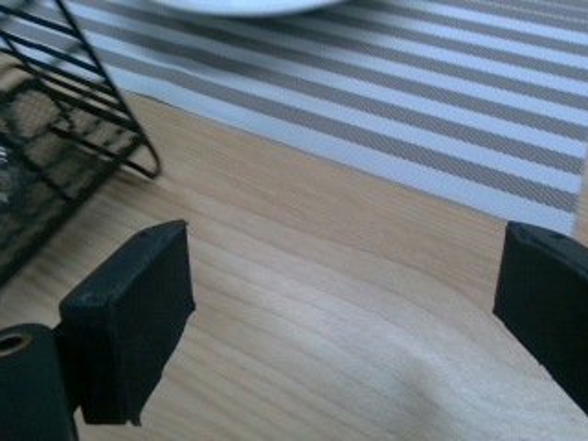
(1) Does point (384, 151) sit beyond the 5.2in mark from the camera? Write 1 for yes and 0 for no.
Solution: 1
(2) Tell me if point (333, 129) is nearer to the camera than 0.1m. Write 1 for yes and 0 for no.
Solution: 0
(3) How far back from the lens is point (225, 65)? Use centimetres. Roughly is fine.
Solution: 24cm.
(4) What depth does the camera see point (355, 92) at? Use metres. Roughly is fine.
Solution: 0.22m.
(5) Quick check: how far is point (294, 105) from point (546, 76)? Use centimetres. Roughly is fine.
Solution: 14cm.
